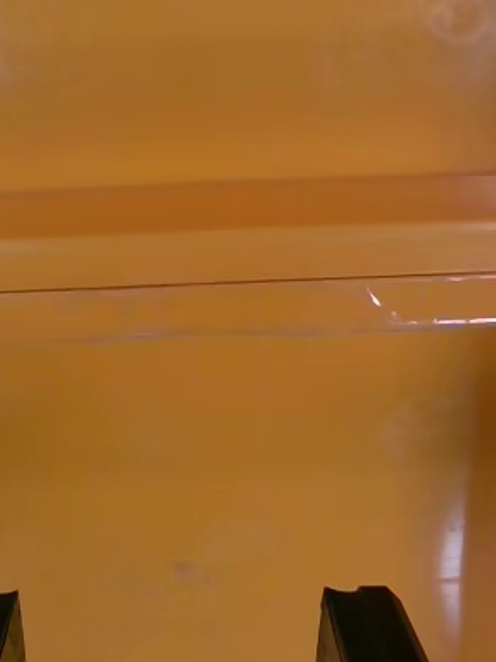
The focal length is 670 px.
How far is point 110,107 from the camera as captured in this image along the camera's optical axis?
0.231 meters

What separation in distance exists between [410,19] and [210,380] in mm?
151

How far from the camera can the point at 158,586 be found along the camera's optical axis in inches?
11.80

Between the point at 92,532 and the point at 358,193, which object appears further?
the point at 92,532

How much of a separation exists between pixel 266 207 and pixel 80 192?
72 millimetres

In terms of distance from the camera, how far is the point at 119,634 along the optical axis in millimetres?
306

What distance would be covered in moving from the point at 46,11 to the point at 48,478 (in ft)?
0.602

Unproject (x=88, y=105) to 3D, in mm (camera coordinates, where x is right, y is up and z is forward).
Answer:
(-57, 81, 230)

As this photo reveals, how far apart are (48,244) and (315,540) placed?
0.183 m

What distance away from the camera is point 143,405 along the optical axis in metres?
0.271

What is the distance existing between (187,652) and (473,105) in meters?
0.261

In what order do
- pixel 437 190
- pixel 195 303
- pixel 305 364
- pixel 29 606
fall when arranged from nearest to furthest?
pixel 195 303 < pixel 437 190 < pixel 305 364 < pixel 29 606

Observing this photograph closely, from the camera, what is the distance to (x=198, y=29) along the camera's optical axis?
0.225m

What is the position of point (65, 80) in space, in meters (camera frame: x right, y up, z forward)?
(-0.065, 0.089, 0.227)

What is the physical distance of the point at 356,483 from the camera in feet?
0.953

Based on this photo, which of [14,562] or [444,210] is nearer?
[444,210]

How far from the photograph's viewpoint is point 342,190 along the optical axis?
0.234m

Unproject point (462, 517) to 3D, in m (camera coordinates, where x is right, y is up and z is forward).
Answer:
(0.090, -0.078, 0.300)

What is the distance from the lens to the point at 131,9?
221 mm

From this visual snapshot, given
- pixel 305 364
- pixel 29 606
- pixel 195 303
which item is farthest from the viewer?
pixel 29 606

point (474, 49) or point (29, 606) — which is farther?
point (29, 606)

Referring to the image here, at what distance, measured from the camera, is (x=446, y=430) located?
28.6cm

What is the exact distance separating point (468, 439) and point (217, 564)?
0.118 m
